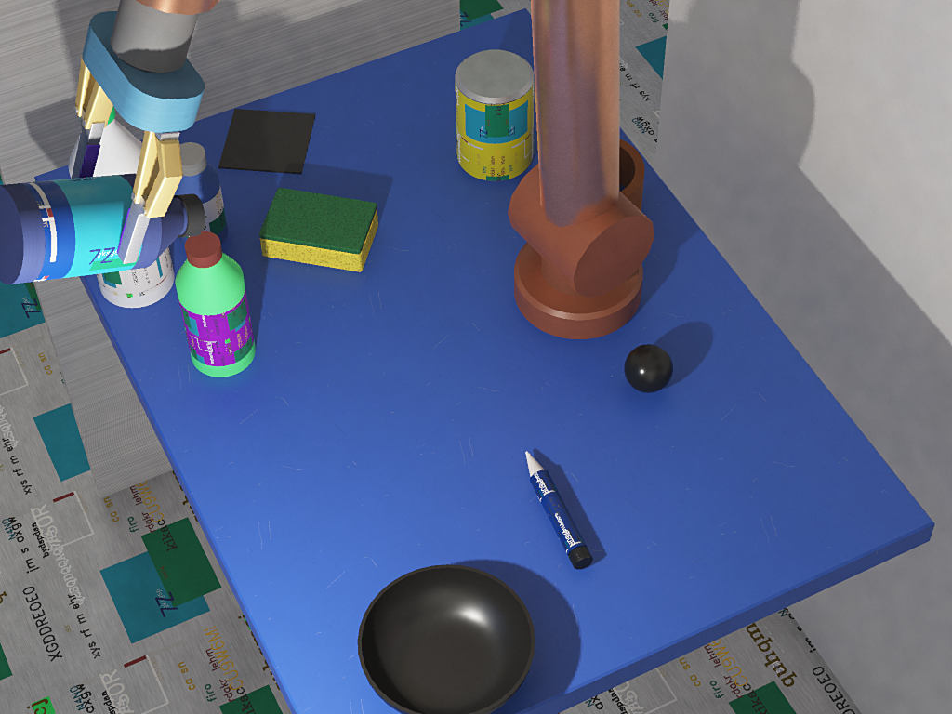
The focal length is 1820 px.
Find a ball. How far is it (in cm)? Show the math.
Pixel: (648, 368)
Opposite edges: (624, 368), (672, 368)
Size in pixels = 672 − 624 = 48 px
True size ≈ 4.2 cm
Depth = focal length × true size / size in pixels = 1820 × 4.2 / 48 = 159.2 cm
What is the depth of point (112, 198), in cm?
122.2
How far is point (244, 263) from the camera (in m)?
1.703
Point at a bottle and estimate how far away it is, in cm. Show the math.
Pixel: (215, 308)
Opposite edges: (181, 310), (246, 297)
Size in pixels = √((246 − 181)² + (310 − 297)²) = 66 px
True size ≈ 5.6 cm
Depth = focal length × true size / size in pixels = 1820 × 5.6 / 66 = 154.4 cm
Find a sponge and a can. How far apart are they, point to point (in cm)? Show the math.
Sponge: at (319, 229), depth ≈ 168.6 cm
Can: at (495, 114), depth ≈ 169.1 cm
Offset across the image ≈ 19.4 cm
Depth offset = 169.1 − 168.6 = 0.5 cm
Straight-line distance = √(offset across the image² + depth offset²) = √(19.4² + 0.5²) = 19.4 cm
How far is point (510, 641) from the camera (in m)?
1.429
